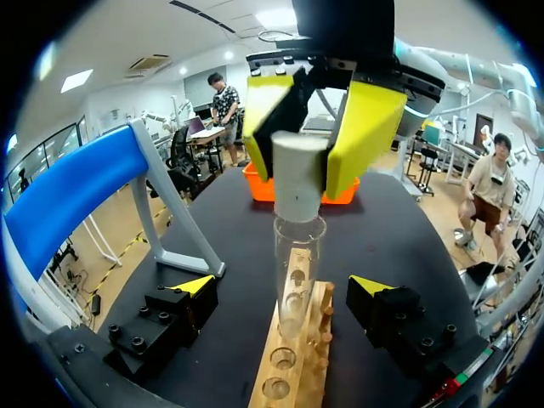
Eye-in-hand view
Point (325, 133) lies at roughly 1.526 metres from the camera.
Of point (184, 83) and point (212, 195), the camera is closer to point (212, 195).
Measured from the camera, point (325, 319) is 0.175 metres away.
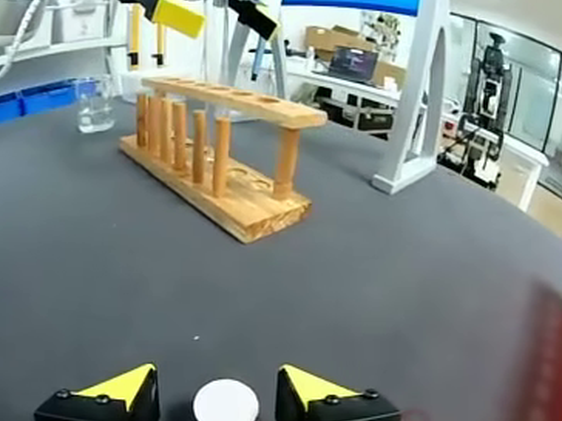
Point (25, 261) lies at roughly 0.166 metres from the camera.
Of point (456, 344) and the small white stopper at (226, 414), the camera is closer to the small white stopper at (226, 414).
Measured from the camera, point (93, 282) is 0.163 metres away.
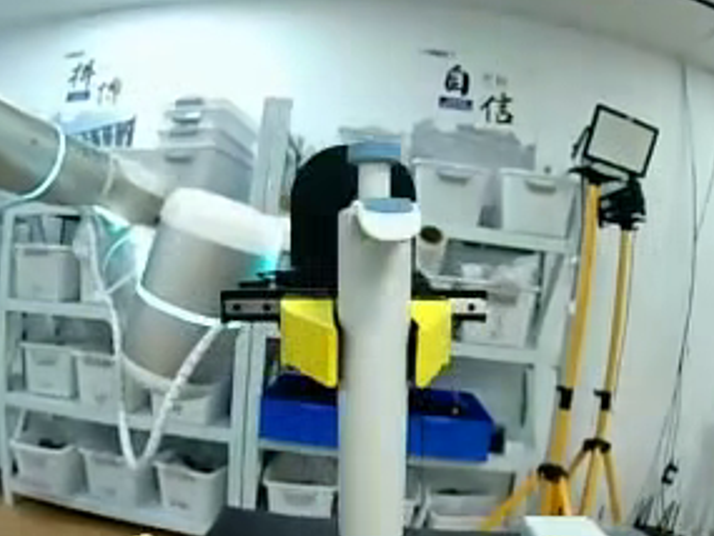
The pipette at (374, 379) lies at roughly 0.172 metres from the camera.
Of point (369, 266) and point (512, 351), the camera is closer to point (369, 266).
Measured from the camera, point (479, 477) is 2.178 metres away.
